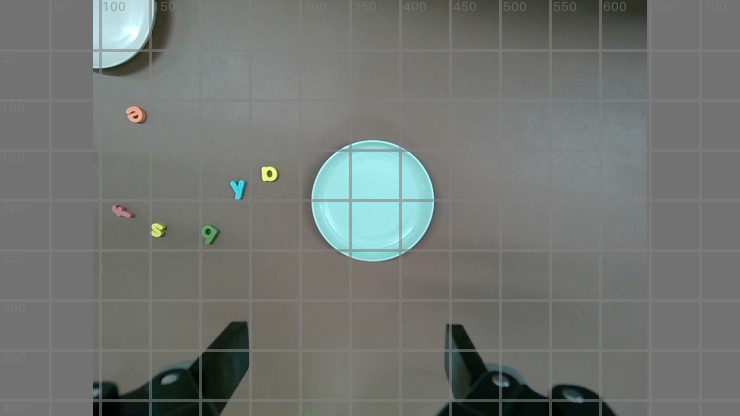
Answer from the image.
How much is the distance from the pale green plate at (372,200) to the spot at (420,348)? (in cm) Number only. 28.8
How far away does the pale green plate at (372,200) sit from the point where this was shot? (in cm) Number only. 56.2
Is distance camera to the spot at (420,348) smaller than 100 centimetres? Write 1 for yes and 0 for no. 1
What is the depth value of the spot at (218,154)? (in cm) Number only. 56.1
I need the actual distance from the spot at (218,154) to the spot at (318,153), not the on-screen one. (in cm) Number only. 17.0
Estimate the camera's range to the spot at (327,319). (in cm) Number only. 60.7
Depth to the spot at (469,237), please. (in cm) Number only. 57.5
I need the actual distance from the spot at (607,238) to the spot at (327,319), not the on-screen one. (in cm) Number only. 51.0
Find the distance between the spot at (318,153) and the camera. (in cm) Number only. 55.7
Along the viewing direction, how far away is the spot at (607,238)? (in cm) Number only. 57.1
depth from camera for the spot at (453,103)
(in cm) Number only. 54.0
